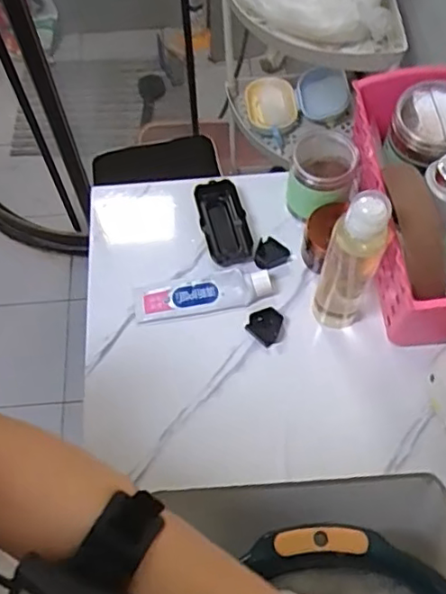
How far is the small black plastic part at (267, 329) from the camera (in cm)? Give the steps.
Opposite edges: (249, 315), (278, 340)
True span ≈ 4.3 cm
Span in the image = √((278 − 249)² + (340 − 315)²) = 38 px
Focal length ≈ 590 px
Distance = focal length × true span ÷ span in the image = 590 × 4.3 ÷ 38 = 66.8 cm
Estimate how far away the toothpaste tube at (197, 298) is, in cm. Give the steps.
Opposite edges: (135, 307), (272, 281)
True span ≈ 15.8 cm
Span in the image = √((272 − 135)² + (307 − 281)²) = 139 px
Distance = focal length × true span ÷ span in the image = 590 × 15.8 ÷ 139 = 67.1 cm
